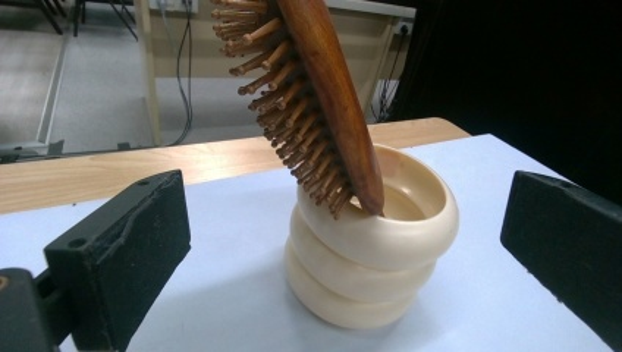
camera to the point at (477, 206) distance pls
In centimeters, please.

Depth: 36.4 centimeters.

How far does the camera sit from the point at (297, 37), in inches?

Around 3.7 inches.

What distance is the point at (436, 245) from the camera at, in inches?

7.0 inches.

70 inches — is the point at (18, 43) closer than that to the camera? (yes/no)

No.

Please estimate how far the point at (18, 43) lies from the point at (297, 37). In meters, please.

About 3.111 meters apart.

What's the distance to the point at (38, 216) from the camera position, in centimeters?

Estimated at 24.6 centimeters.

